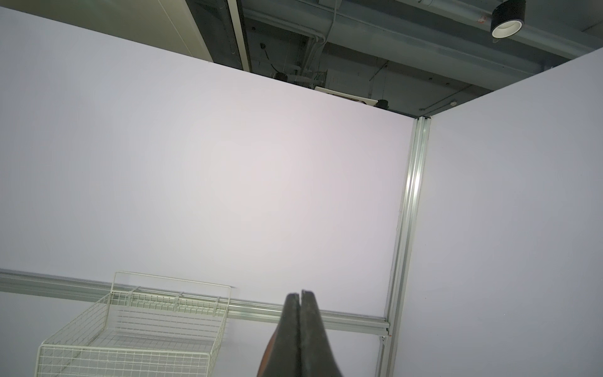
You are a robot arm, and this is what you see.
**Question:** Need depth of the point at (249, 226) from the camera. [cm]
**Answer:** 54.9cm

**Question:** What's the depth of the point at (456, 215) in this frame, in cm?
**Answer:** 47.1cm

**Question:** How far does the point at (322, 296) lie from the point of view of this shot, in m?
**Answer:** 0.577m

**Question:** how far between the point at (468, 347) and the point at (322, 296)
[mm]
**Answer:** 311mm

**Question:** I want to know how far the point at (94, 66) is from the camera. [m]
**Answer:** 0.498m

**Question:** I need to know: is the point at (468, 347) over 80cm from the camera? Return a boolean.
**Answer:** false

